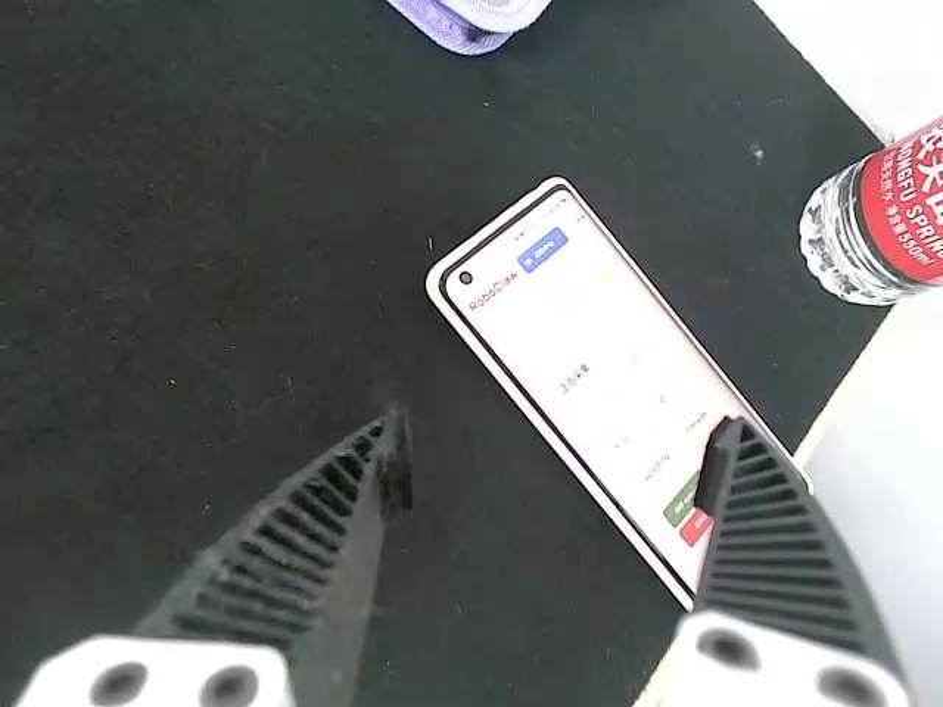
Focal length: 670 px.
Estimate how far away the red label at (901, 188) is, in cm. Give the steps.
Real span ≈ 5.0 cm
Edge pixels: (901, 140), (901, 273)
Span in pixels = 273 - 140 = 133 px
Depth = focal length * real span / span in pixels = 670 * 5.0 / 133 = 25.2 cm
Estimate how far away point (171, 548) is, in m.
0.195
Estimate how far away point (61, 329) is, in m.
0.198
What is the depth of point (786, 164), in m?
0.296
